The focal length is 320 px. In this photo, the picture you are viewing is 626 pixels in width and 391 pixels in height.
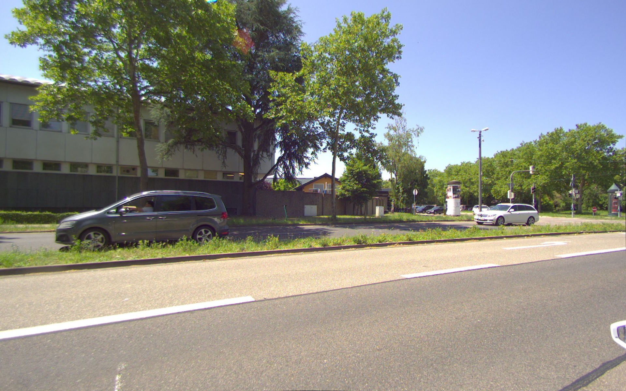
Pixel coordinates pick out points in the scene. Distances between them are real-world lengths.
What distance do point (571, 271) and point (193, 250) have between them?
8.52 meters

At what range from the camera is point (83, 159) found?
22364 mm

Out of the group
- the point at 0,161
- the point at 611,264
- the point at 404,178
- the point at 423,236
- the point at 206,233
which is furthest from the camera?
the point at 404,178

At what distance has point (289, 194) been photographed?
3073 centimetres

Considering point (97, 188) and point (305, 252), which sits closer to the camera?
point (305, 252)

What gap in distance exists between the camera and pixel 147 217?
9487 millimetres

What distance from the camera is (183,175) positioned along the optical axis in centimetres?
2607

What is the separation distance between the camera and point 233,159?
2758 centimetres

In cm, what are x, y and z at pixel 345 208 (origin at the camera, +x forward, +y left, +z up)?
(3770, -356, -117)

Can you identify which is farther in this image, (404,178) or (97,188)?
(404,178)

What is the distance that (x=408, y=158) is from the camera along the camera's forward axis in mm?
41449

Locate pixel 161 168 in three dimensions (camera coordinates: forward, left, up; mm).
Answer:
(25294, 12114, 2186)

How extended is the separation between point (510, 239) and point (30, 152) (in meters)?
27.8

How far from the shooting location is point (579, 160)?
184ft

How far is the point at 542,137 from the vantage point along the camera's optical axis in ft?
207

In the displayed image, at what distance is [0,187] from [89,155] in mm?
5294

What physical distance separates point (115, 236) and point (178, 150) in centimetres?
1771

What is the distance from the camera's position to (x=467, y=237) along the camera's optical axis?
502 inches

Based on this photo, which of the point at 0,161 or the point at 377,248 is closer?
the point at 377,248

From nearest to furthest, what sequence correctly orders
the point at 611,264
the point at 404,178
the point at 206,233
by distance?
the point at 611,264 < the point at 206,233 < the point at 404,178

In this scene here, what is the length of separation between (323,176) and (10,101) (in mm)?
49745

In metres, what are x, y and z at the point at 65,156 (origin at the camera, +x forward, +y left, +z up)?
(21.88, 17.07, 2.69)

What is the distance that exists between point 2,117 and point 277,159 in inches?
696
